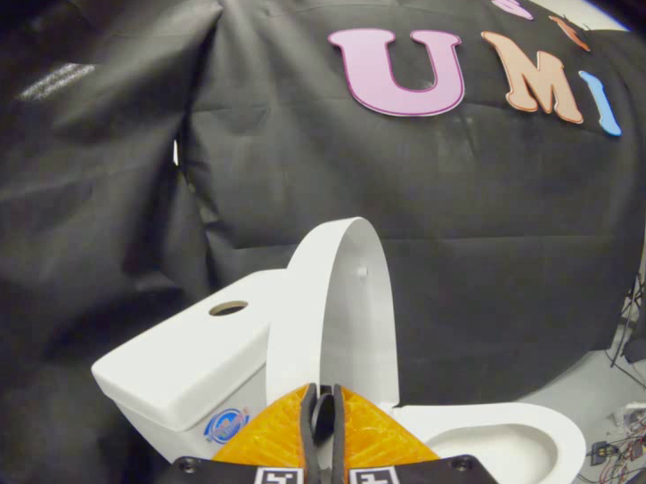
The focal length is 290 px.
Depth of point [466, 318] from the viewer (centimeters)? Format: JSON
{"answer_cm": 63.1}
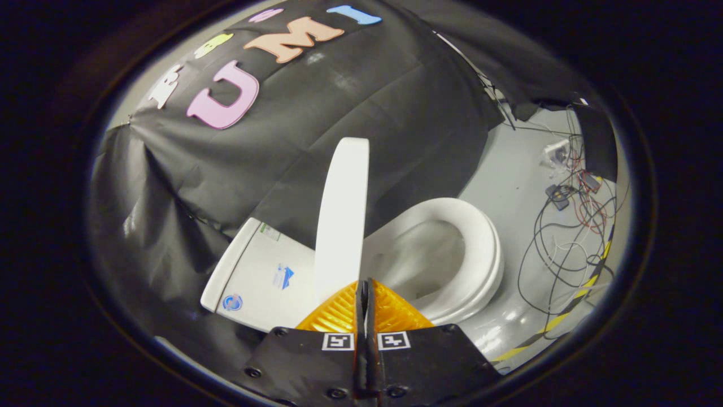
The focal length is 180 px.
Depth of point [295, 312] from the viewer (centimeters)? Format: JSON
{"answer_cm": 34.1}
